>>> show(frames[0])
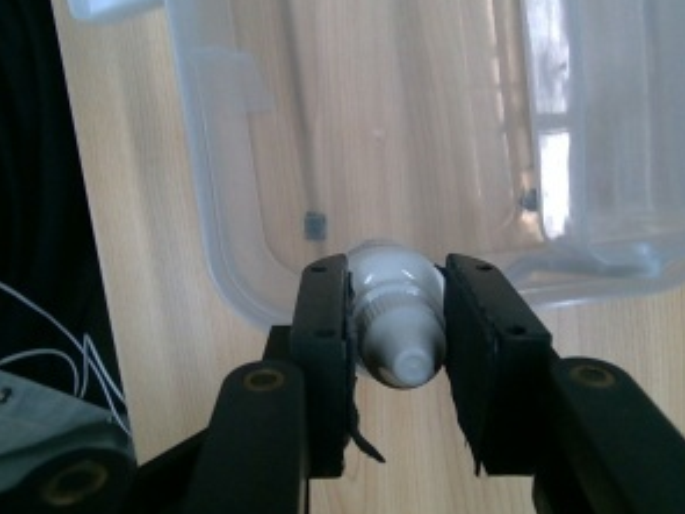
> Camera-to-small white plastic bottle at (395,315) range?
93 mm
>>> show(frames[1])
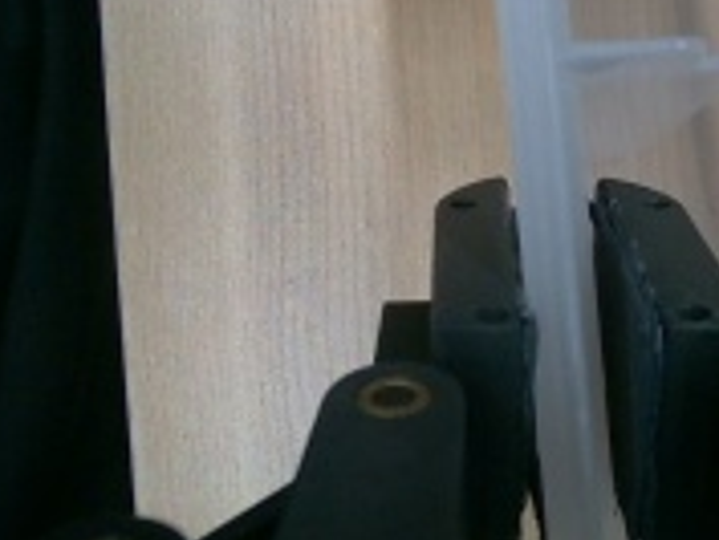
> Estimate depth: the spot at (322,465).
60 mm
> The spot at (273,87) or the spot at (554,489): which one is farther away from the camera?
The spot at (273,87)
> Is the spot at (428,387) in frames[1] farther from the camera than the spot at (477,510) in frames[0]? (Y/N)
N
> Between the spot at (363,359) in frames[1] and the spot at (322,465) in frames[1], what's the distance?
117 mm
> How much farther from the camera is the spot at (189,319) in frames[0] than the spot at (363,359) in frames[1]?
101 mm
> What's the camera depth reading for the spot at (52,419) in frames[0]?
359 mm
